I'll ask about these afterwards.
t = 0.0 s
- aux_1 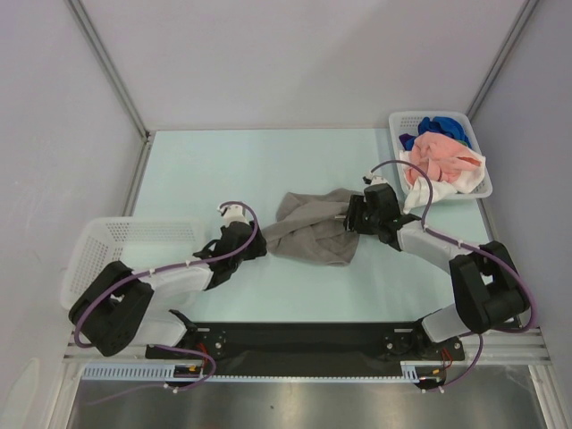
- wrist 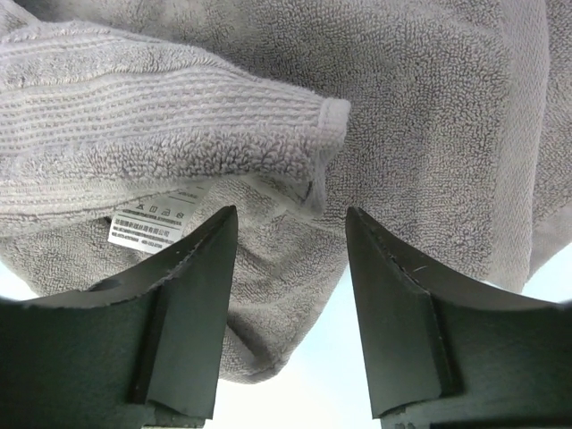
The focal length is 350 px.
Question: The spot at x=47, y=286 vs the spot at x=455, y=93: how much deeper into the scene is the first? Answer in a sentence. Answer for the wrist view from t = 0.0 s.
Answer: The spot at x=47, y=286 is farther by 3.2 centimetres.

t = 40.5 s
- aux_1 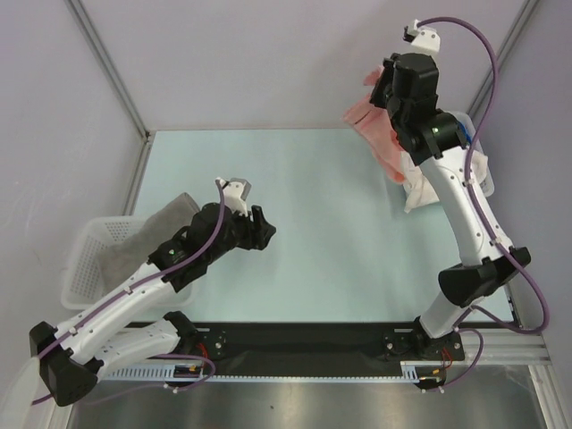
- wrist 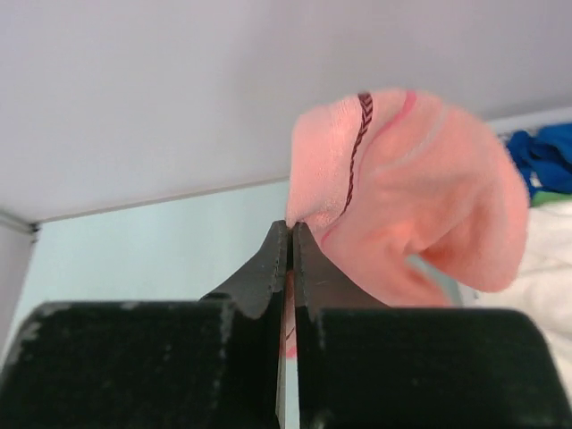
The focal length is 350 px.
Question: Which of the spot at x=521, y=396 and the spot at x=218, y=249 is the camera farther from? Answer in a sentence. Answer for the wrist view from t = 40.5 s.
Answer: The spot at x=218, y=249 is the farther one.

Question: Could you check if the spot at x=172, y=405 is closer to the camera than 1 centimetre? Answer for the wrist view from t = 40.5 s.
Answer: no

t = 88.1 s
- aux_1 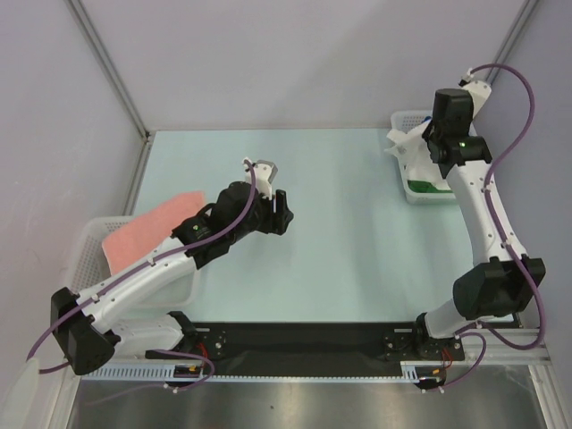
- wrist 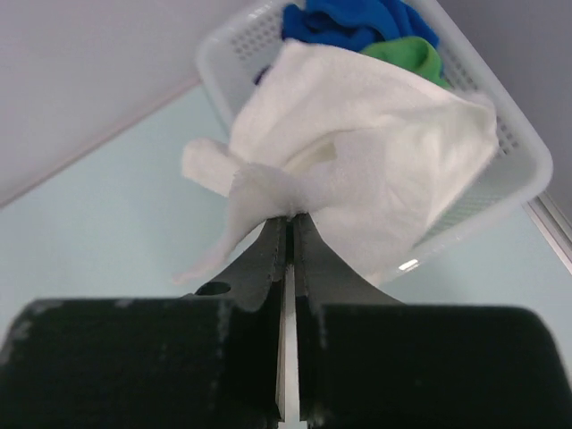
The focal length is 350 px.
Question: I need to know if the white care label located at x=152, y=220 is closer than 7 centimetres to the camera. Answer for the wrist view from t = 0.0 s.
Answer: no

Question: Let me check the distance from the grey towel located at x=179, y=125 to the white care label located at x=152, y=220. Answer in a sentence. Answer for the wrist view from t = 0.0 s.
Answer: It comes to 4.7 centimetres.

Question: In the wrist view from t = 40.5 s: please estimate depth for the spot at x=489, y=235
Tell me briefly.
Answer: Roughly 17.8 centimetres from the viewpoint.

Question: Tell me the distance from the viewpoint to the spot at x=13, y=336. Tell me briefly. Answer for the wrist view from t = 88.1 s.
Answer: Close to 3.7 centimetres.

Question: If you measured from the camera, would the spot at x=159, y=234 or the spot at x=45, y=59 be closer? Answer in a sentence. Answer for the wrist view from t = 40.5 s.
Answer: The spot at x=45, y=59 is nearer.

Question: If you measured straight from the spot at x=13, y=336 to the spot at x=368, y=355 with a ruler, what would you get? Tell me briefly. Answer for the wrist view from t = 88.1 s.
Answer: Estimated: 3.8 centimetres.

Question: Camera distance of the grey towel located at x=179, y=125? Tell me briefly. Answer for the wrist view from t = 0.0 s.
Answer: About 11.8 centimetres.

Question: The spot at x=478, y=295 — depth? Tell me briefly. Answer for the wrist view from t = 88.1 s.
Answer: Somewhere near 42.1 centimetres.

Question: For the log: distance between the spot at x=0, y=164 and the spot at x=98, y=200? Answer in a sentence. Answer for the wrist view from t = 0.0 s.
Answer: They're about 3.9 centimetres apart.

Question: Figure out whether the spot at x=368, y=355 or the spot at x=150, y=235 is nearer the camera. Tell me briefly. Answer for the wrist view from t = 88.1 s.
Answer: Going with the spot at x=368, y=355.

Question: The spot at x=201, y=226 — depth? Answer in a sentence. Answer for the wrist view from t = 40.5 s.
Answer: I'd estimate 73.3 centimetres.

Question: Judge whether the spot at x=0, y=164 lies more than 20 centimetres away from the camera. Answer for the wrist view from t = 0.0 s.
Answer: no

